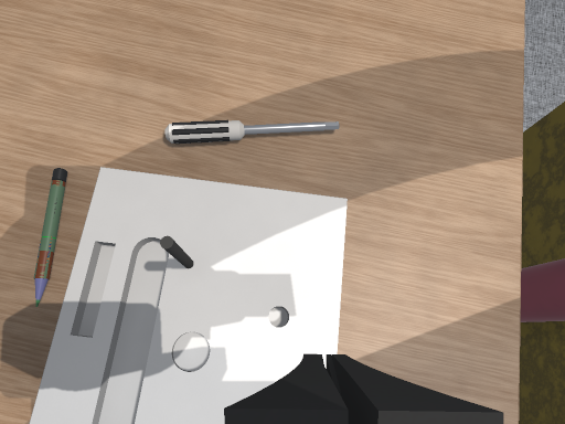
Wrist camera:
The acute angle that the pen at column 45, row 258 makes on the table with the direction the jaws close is 89°.
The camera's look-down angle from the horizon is 73°.
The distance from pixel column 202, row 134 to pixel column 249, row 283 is 4 inches.
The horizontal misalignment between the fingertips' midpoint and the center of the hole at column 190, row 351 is 2 inches.
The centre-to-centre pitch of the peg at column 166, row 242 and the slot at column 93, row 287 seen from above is 2 inches.
